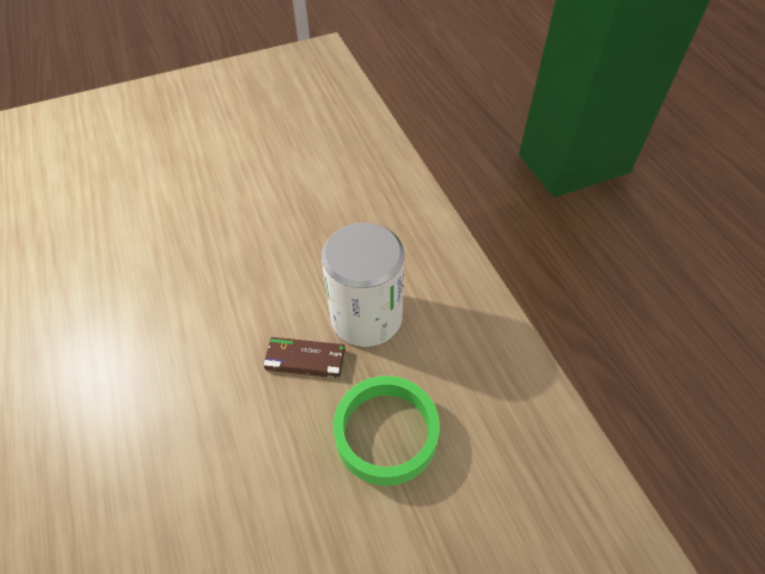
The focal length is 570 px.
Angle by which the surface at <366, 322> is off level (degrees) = 90
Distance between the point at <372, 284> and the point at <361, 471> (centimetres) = 16
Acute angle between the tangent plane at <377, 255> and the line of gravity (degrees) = 90
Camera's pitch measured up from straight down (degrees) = 36
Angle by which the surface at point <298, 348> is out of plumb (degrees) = 90
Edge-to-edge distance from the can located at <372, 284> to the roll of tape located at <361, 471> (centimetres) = 4
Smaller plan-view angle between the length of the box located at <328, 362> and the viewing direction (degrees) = 82
